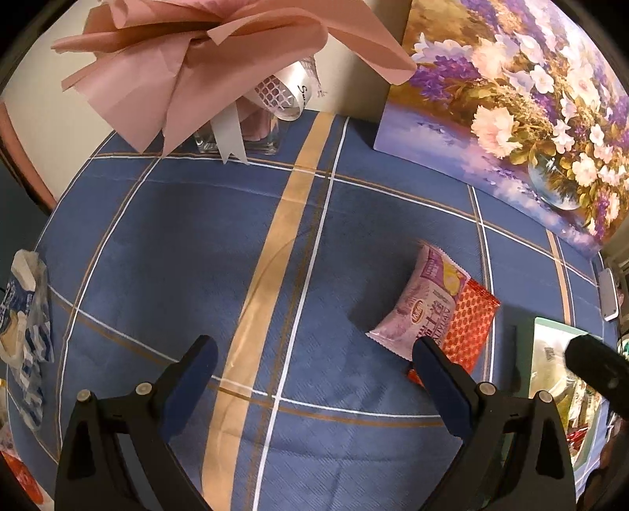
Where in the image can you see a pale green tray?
(525, 354)

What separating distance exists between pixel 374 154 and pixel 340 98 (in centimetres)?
11.6

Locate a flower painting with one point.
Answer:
[523, 106]

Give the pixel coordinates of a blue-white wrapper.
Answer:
[24, 322]

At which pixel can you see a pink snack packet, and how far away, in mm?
[425, 305], 164 mm

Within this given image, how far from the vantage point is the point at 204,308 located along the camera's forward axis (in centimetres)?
18.2

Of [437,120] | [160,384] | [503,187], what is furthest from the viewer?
[503,187]

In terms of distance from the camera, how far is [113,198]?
223 millimetres

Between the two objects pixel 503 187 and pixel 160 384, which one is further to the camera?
pixel 503 187

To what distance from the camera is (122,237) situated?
0.660 feet

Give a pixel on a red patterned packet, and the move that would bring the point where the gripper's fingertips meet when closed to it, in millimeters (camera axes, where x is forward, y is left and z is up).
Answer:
(470, 326), offset (53, -144, -18)

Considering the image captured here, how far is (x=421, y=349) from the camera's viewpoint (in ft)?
0.330

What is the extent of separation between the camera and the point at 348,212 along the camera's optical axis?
23.5 centimetres

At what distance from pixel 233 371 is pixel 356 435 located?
0.106 metres

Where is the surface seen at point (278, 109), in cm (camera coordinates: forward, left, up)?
(15.4, 2.6, 12.3)

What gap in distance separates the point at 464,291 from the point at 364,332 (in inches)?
4.24

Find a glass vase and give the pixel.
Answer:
(244,130)

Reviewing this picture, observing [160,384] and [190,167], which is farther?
[190,167]

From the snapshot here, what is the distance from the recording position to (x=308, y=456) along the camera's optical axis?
0.141m

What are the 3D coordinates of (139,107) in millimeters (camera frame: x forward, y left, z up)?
(113, 130, 121)

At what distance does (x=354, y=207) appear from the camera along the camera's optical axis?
0.238 m

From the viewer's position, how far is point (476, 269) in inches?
8.74

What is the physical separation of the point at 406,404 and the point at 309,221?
185mm
